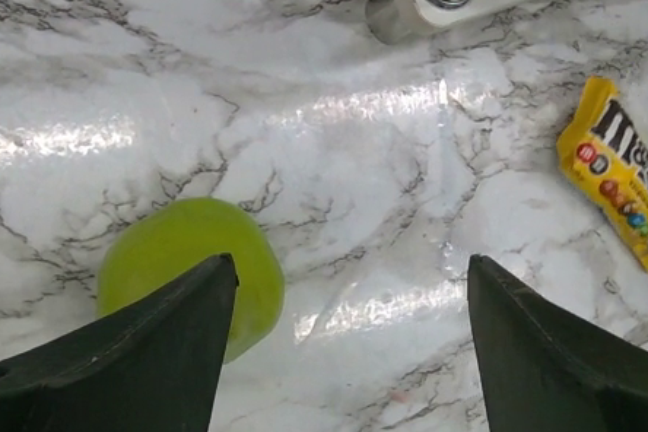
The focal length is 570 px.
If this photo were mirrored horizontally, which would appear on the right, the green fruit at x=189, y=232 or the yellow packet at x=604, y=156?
the green fruit
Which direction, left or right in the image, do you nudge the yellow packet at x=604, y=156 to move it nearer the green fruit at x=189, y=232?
left
